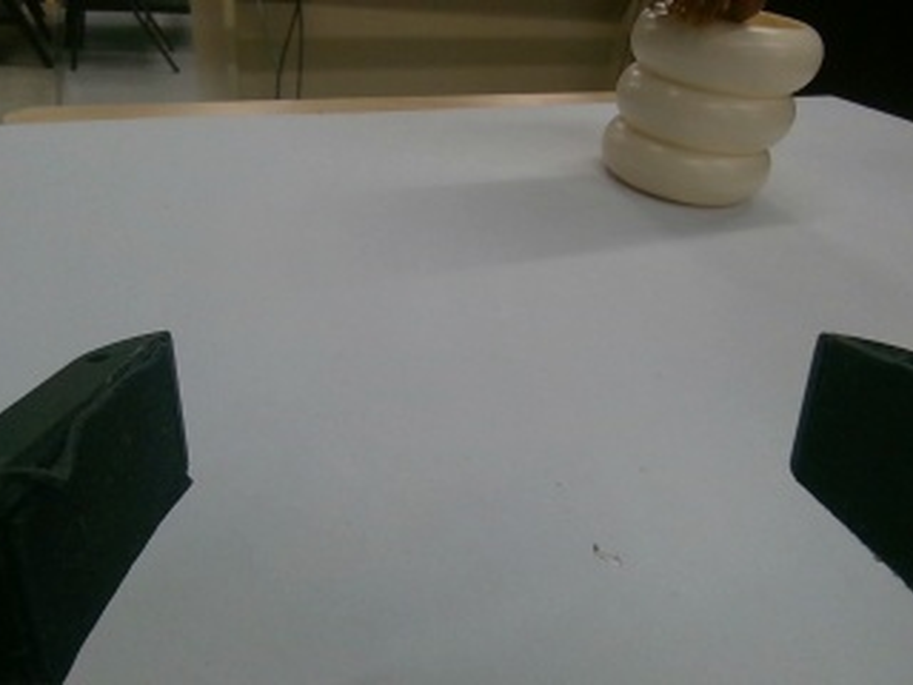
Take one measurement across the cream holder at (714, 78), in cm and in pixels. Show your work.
Real size ≈ 9.8 cm
Edges: (622, 77), (789, 127)
Size in pixels = √((789 - 622)² + (127 - 77)²) = 174 px
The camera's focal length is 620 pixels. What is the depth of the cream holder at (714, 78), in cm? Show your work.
Depth = focal length × real size / size in pixels = 620 × 9.8 / 174 = 34.9 cm
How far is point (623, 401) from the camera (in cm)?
21.4
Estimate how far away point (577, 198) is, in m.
0.361
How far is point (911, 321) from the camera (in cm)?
28.6
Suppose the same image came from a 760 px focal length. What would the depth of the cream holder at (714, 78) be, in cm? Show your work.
Depth = focal length × real size / size in pixels = 760 × 9.8 / 174 = 42.8 cm
